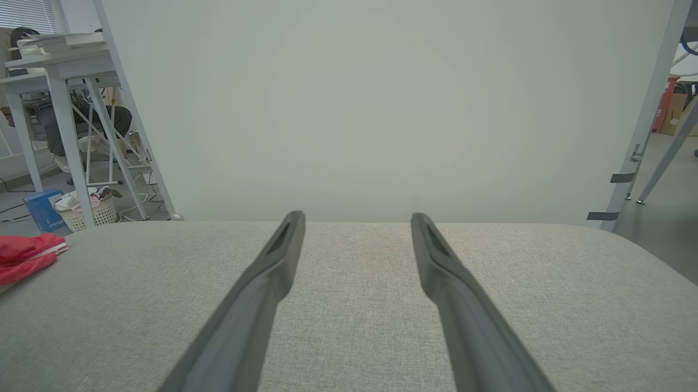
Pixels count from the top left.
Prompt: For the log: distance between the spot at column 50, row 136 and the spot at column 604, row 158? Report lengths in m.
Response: 3.061 m.

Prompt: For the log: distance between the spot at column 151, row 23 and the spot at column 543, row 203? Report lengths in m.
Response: 1.011 m.

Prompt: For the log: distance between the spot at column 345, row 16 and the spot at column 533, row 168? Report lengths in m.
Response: 0.516 m.

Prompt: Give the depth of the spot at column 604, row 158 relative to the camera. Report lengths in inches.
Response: 21.6 in.

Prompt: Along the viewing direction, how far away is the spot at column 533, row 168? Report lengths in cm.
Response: 58.7 cm.

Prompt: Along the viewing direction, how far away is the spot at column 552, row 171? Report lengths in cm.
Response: 58.1 cm.

